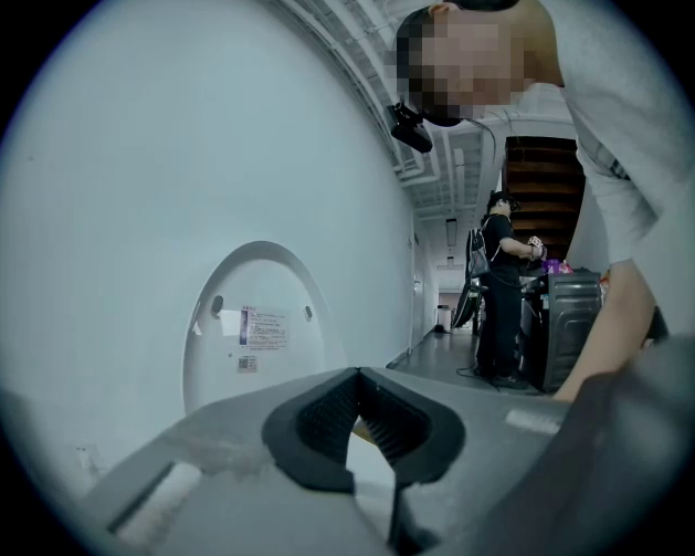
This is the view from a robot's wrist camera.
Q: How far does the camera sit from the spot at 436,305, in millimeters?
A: Somewhere near 4623 mm.
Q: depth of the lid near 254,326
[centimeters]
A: Approximately 36 cm.
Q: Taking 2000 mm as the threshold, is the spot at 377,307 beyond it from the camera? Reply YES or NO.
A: NO
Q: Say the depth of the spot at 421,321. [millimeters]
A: It's 2775 mm away.
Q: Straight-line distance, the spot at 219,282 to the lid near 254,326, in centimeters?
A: It's about 13 cm.
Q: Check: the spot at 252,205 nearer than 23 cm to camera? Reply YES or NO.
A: NO
